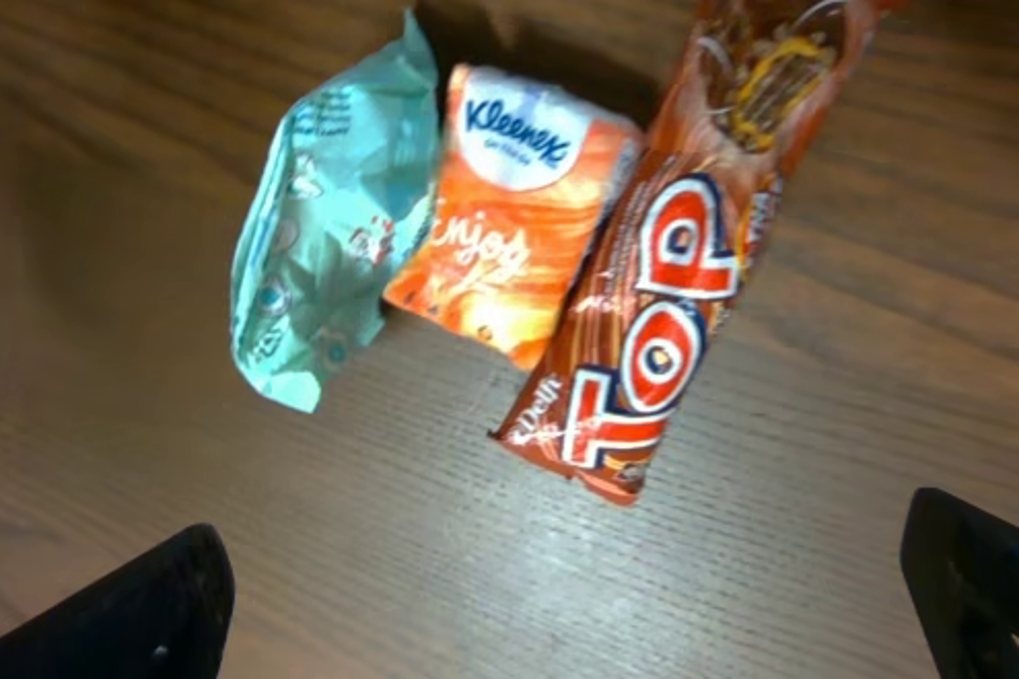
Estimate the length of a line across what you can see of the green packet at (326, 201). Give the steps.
Real size ≈ 4.6 cm
Opposite edges: (261, 180), (425, 235)
Apparent size = sqrt((425 - 261)^2 + (235 - 180)^2) = 173 px
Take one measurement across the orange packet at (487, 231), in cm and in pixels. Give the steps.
Real size ≈ 7.1 cm
Opposite edges: (443, 324), (557, 89)
Apparent size = sqrt((557 - 443)^2 + (324 - 89)^2) = 261 px
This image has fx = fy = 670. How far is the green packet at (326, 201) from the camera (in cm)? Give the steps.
Distance = focal length * real size / apparent size = 670 * 4.6 / 173 = 17.8 cm
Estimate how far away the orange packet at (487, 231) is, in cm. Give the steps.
Distance = focal length * real size / apparent size = 670 * 7.1 / 261 = 18.2 cm
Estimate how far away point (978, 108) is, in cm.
16.8
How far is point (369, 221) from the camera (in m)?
0.179
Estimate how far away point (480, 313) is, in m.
0.186
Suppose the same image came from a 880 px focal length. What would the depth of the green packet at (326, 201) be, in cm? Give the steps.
Distance = focal length * real size / apparent size = 880 * 4.6 / 173 = 23.4 cm
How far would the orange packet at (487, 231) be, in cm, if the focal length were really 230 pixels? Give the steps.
Distance = focal length * real size / apparent size = 230 * 7.1 / 261 = 6.3 cm
